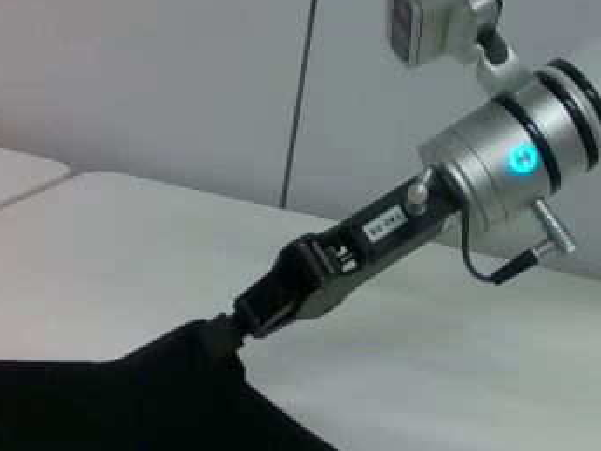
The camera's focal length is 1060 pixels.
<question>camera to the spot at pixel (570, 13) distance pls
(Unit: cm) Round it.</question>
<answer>81 cm</answer>
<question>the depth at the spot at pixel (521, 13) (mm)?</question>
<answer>822 mm</answer>
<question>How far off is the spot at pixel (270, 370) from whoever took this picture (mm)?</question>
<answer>580 mm</answer>
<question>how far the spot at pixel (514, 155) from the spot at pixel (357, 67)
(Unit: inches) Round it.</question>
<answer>15 in</answer>
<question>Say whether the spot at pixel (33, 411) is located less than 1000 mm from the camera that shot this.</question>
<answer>yes</answer>
